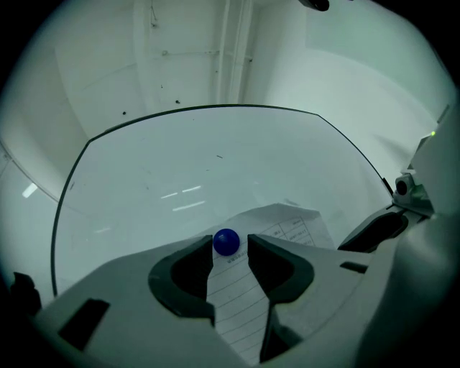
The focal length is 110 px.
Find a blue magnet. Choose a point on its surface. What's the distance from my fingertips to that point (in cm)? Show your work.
Where the fingertips would meet: pixel (238, 232), depth ≈ 11.0 cm
Blue magnet: pixel (226, 241), depth ≈ 10.8 cm
Ahead = object depth − fingertip depth = 10.8 − 11.0 = -0.2 cm
Right of the fingertips ≈ -1.3 cm
Down from the fingertips ≈ 1.0 cm
Distance = √(ahead² + right² + down²) = √((-0.2)² + (-1.3)² + 1.0²) = 1.7 cm
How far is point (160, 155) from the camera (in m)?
0.178
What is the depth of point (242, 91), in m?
1.729
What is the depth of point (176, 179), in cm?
15.3
